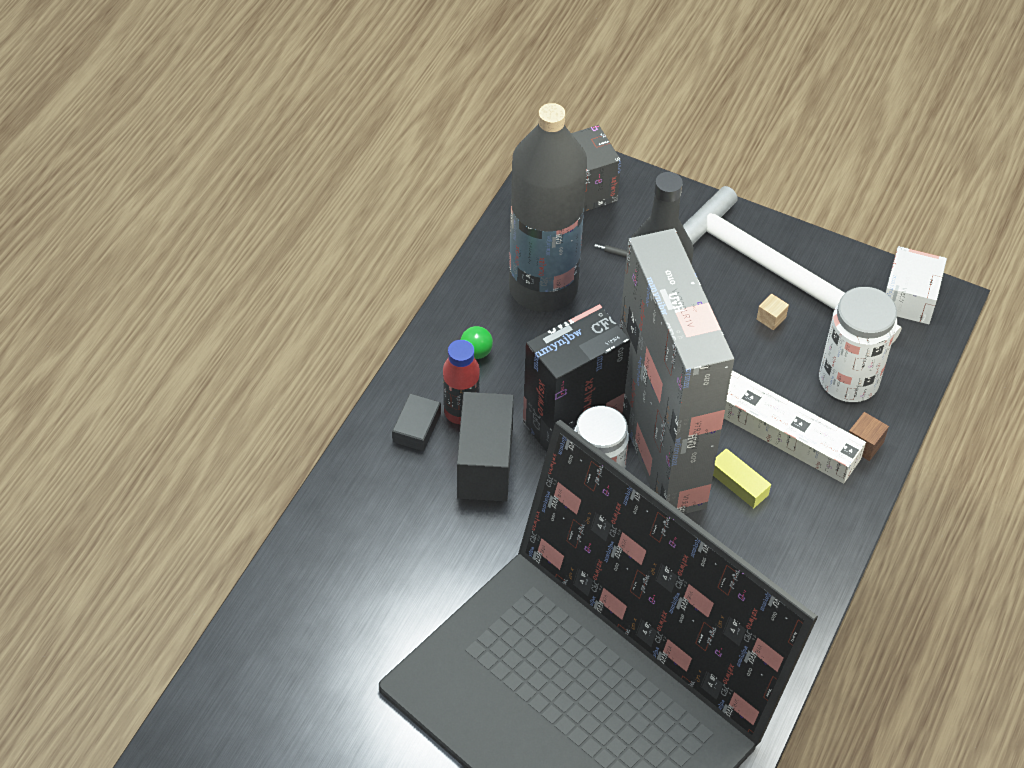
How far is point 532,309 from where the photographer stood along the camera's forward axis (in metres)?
2.44

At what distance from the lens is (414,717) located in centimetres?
209.5

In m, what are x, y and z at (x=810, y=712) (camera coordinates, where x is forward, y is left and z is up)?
(2.881, -0.442, -0.487)

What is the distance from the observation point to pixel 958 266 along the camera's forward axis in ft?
11.13

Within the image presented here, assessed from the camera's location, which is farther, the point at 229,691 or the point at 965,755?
the point at 965,755

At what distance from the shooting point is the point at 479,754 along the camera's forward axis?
207.1cm

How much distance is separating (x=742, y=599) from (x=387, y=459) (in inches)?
20.08

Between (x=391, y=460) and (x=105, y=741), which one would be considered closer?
(x=391, y=460)

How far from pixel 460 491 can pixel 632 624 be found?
26.9cm

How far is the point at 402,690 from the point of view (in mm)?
2114

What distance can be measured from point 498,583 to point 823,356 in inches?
19.52

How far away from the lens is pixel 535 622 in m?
2.17

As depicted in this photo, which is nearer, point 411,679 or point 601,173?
point 411,679

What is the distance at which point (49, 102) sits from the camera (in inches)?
141.12

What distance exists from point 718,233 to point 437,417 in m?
0.46

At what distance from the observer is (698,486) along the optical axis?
2225 millimetres

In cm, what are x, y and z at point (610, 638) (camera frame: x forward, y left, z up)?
(215.6, -10.9, -28.2)
